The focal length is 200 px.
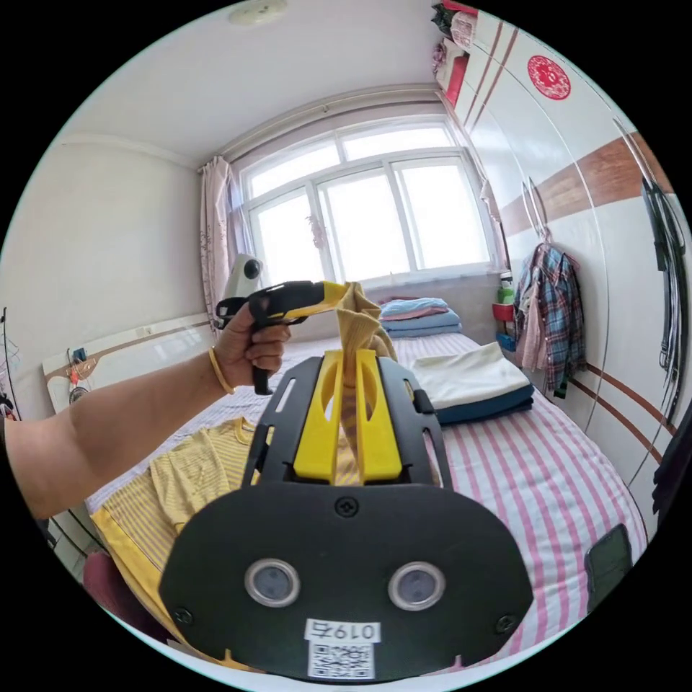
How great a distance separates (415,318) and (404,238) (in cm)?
135.7

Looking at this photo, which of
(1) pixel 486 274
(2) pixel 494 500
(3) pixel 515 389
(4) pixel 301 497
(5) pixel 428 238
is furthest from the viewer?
(5) pixel 428 238

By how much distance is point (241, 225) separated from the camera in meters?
2.372

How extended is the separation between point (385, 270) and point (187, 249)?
2.807 m

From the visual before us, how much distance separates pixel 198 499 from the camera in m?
0.389

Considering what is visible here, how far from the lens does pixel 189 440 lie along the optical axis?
2.269 feet

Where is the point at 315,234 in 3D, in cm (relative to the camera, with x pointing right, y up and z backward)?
(-46.1, 155.6, -238.4)

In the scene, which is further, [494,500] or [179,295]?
[179,295]

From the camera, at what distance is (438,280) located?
207.6 centimetres

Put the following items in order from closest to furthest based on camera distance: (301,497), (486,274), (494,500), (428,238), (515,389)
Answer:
(301,497), (494,500), (515,389), (486,274), (428,238)

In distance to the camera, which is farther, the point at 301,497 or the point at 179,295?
the point at 179,295

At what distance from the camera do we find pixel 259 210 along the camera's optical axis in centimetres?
250.1

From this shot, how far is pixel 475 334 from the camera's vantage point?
2153 mm

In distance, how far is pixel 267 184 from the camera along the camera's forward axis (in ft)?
7.680

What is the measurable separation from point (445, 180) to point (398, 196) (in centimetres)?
73.8

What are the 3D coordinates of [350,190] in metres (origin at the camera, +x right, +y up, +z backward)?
(0.007, 2.223, -2.255)

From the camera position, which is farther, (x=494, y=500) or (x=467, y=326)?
(x=467, y=326)

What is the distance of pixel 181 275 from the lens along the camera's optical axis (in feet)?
6.677

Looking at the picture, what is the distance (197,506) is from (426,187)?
3.462 m

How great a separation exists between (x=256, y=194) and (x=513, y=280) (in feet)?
12.155

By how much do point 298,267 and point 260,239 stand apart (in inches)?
32.41

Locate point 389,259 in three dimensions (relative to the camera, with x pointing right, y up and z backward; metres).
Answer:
(0.513, 1.211, -2.430)

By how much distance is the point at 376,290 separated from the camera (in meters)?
2.244
